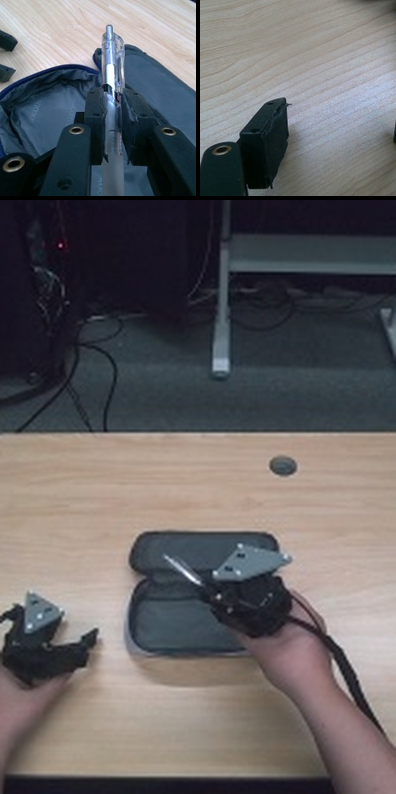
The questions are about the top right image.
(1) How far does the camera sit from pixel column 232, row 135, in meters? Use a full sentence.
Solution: Along the camera's viewing axis, pixel column 232, row 135 is 0.114 meters out.
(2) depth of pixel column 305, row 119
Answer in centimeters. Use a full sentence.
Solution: Looking through the camera, pixel column 305, row 119 is about 11.4 centimeters away.
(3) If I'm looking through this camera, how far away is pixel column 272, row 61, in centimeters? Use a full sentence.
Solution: The distance from the camera to pixel column 272, row 61 is 14.0 centimeters.
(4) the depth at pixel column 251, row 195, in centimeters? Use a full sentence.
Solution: The estimated depth of pixel column 251, row 195 from the camera is 9.1 centimeters.
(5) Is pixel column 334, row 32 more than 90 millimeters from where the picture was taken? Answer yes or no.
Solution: Yes.
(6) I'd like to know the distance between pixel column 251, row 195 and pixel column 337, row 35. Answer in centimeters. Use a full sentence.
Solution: distance from pixel column 251, row 195 to pixel column 337, row 35 is roughly 12.0 centimeters
